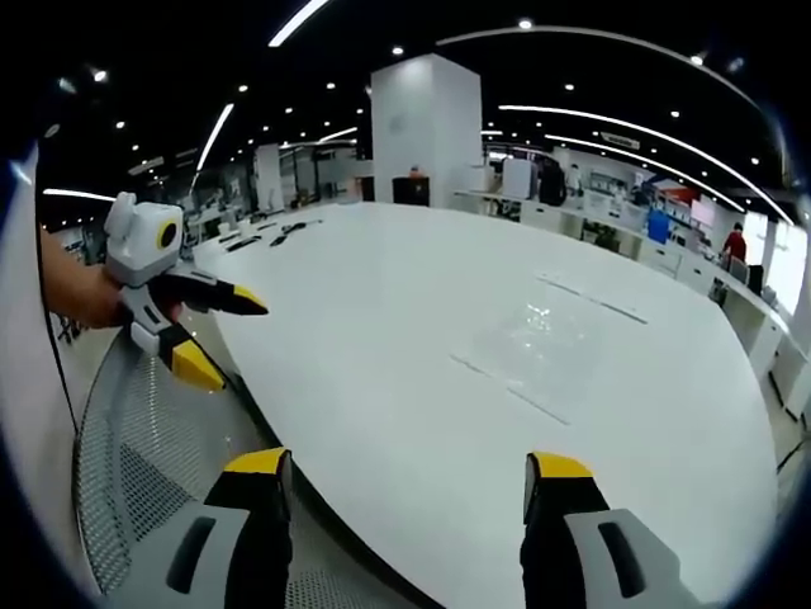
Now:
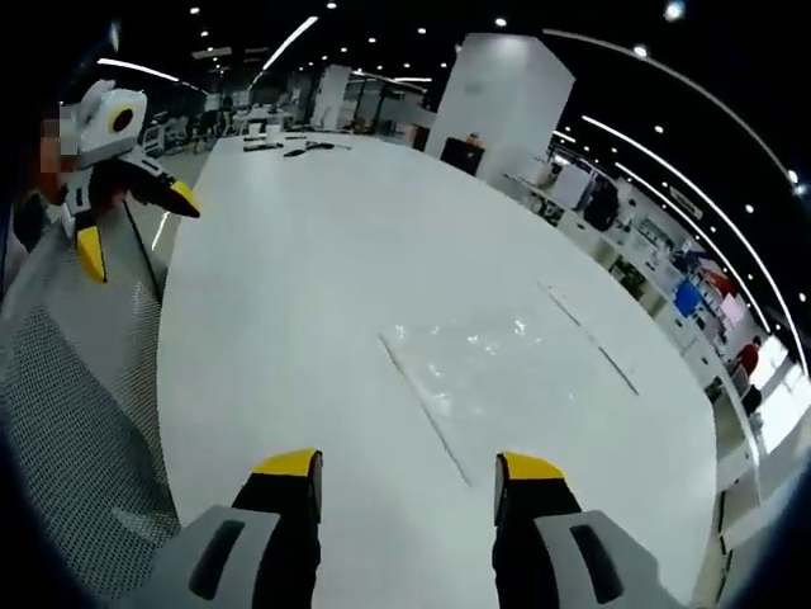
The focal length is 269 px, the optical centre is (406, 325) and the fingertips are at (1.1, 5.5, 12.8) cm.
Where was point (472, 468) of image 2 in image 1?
[564, 413]
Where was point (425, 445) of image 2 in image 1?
[524, 411]
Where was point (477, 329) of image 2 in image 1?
[511, 325]
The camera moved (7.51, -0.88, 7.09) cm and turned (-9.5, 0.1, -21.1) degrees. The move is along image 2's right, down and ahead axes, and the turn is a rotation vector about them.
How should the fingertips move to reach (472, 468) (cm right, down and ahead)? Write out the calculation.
In image 1: (564, 413)
Lens distortion: too large to triangulate
Depth by eye ≈ 19.1 cm
Right of the camera ≈ 5.3 cm
Down from the camera ≈ 11.6 cm
From the fingertips = (right, down, depth) − fingertips = (5.3, 11.6, 19.1) − (1.1, 5.5, 12.8) = (4.2, 6.1, 6.3) cm
Is that point where the fingertips would close? no
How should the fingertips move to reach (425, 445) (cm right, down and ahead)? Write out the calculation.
In image 1: (524, 411)
Lens distortion: too large to triangulate
Depth by eye ≈ 19.7 cm
Right of the camera ≈ 1.4 cm
Down from the camera ≈ 9.5 cm
From the fingertips = (right, down, depth) − fingertips = (1.4, 9.5, 19.7) − (1.1, 5.5, 12.8) = (0.3, 4.0, 6.9) cm
Is that point where the fingertips would close? no
